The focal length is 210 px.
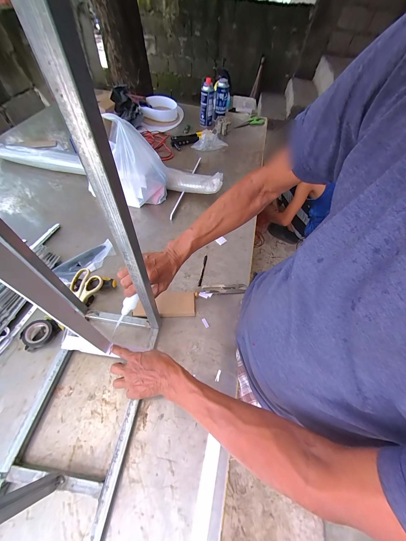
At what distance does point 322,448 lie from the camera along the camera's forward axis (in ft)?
0.79

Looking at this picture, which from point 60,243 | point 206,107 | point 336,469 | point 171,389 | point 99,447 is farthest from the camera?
point 206,107

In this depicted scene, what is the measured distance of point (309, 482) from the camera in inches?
8.62

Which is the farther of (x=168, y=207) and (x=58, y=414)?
(x=168, y=207)

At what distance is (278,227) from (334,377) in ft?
5.34

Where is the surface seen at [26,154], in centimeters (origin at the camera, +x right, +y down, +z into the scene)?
(-68.9, -45.3, 81.5)

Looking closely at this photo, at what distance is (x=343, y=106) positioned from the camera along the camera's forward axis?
229 mm

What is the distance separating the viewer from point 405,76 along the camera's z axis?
0.18 metres

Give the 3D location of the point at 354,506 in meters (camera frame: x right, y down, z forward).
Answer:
(0.136, 0.211, 0.186)

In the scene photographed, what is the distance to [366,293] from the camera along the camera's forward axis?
0.19 meters

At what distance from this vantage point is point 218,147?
102.8cm

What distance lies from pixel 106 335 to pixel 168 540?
382 millimetres

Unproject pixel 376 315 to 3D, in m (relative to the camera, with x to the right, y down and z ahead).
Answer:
(0.154, 0.040, 0.185)

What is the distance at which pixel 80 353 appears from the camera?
48.1 cm

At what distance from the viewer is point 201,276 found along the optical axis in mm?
613

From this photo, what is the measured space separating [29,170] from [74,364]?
820mm

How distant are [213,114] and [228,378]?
1265mm

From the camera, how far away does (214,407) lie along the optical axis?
0.31m

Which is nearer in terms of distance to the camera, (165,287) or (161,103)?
(165,287)

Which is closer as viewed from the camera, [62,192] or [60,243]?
[60,243]

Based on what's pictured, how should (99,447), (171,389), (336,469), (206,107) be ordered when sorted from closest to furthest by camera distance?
(336,469) < (171,389) < (99,447) < (206,107)

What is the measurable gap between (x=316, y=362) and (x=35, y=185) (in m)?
1.04

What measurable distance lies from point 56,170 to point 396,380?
1.10 metres
